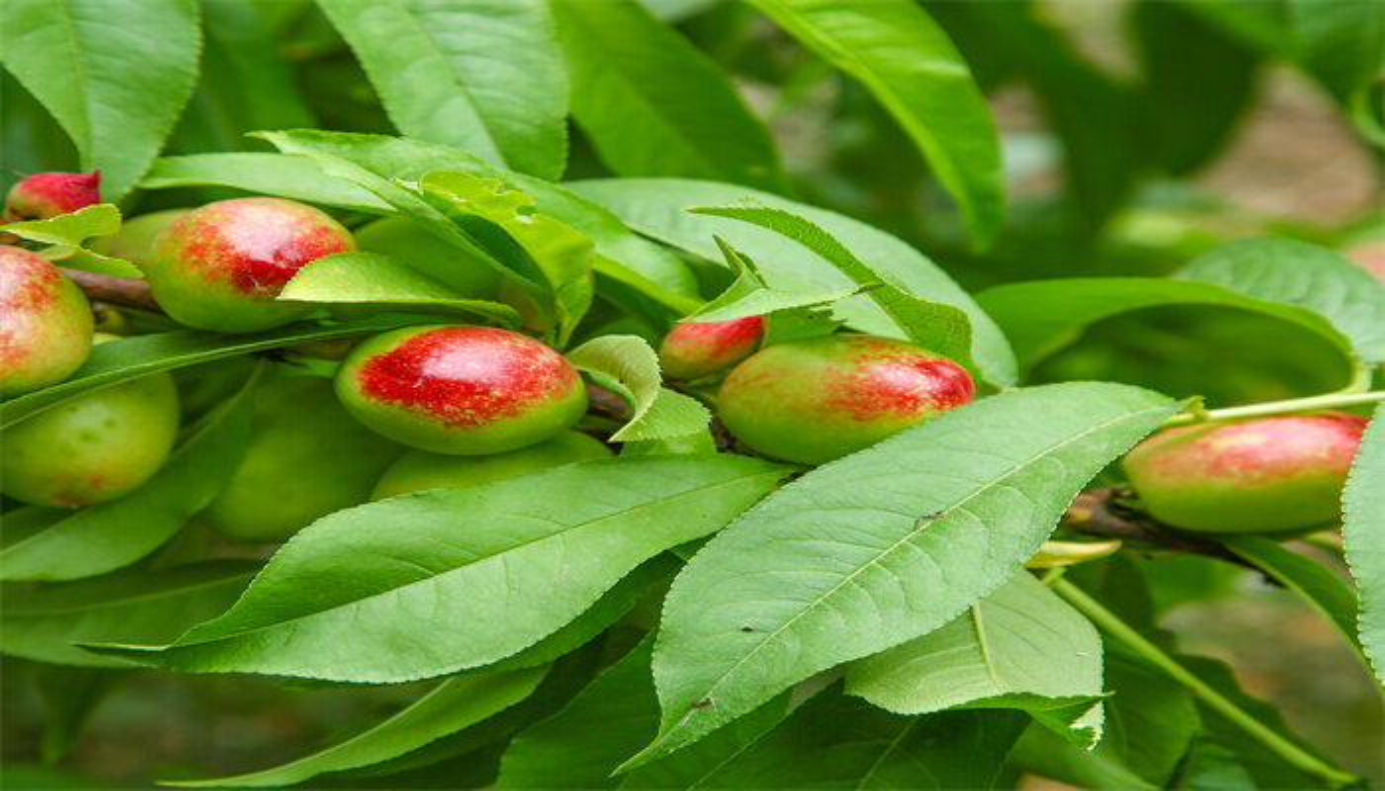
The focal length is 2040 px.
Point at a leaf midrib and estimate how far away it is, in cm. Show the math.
Position in the image: (483, 558)
Edge pixels: (169, 647), (774, 475)
Span in the image = √((774 − 169)² + (647 − 475)²) = 629 px
Physical span ≈ 10.1 cm
Distance = focal length × physical span ÷ span in the image = 2040 × 10.1 ÷ 629 = 32.8 cm
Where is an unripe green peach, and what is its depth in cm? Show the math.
Position in the image: (835, 394)
Edge pixels: (719, 410), (970, 376)
Span in the image = √((970 − 719)² + (410 − 376)²) = 253 px
Physical span ≈ 4.2 cm
Distance = focal length × physical span ÷ span in the image = 2040 × 4.2 ÷ 253 = 33.9 cm
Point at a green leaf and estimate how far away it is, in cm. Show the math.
Position in the image: (461, 570)
Edge pixels: (117, 653), (782, 469)
Span in the image = √((782 − 117)² + (653 − 469)²) = 690 px
Physical span ≈ 11.0 cm
Distance = focal length × physical span ÷ span in the image = 2040 × 11.0 ÷ 690 = 32.5 cm
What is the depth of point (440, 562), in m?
0.33
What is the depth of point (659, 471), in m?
0.34
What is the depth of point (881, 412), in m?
0.34
